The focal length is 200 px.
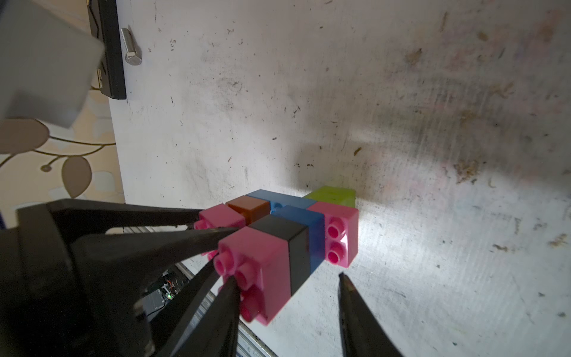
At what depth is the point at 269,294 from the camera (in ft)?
0.311

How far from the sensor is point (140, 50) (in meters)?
0.344

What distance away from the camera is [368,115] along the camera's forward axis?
0.156m

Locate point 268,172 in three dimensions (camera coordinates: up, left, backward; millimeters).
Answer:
(2, 24, -225)

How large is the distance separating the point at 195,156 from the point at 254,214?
0.198 metres

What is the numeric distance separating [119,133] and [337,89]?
0.546 meters

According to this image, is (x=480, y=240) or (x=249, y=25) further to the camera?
(x=249, y=25)

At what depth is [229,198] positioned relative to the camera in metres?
0.275

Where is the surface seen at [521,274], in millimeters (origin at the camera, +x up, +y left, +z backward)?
(-58, -142, -123)

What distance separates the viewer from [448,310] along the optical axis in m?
0.150

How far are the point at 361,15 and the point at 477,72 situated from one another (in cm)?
8.3

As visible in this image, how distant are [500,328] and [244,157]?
0.833 ft

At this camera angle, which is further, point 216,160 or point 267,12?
point 216,160

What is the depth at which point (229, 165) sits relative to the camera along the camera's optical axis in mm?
264

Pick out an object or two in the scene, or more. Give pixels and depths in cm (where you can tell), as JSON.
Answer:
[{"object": "lime green brick", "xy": [332, 196], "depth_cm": 17.0}, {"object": "orange brick", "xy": [247, 205], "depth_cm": 16.0}, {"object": "black brick", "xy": [278, 228]}]

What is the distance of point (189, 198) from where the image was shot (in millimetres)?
340

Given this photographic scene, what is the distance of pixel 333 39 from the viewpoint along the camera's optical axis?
0.526 ft

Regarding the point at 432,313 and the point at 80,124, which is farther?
the point at 80,124
